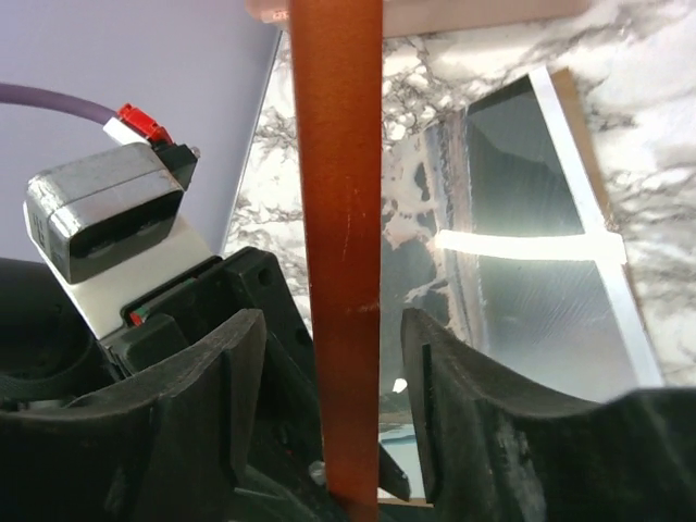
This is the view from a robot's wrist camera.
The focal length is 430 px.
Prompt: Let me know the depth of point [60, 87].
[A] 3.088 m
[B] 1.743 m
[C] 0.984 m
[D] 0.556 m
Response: D

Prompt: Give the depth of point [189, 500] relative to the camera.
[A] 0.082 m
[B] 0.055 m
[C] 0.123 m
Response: A

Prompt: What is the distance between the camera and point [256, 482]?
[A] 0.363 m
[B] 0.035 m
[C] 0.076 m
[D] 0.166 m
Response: D

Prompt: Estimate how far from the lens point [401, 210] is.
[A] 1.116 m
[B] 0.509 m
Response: B

